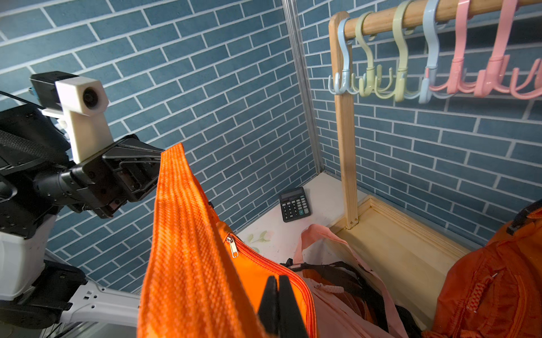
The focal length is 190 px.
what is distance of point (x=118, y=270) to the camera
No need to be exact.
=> 69 centimetres
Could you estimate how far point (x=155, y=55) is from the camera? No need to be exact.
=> 54 centimetres
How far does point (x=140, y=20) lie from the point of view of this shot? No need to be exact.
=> 50 centimetres
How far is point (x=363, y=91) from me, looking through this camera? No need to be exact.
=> 38 centimetres
